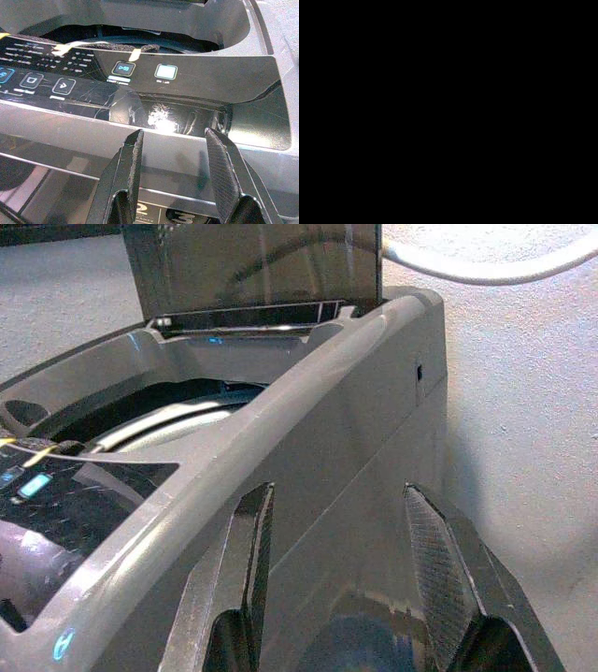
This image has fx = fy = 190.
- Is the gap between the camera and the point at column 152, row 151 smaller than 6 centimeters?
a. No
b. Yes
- a. No
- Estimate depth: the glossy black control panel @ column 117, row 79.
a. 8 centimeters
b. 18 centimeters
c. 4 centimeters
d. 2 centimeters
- b. 18 centimeters
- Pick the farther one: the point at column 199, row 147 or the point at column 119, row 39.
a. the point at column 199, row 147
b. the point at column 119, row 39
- b. the point at column 119, row 39
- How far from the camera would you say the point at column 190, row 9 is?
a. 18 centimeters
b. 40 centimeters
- b. 40 centimeters
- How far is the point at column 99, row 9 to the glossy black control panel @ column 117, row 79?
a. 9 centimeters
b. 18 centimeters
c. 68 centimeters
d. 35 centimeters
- d. 35 centimeters
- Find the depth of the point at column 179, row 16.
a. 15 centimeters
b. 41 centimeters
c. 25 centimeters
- b. 41 centimeters
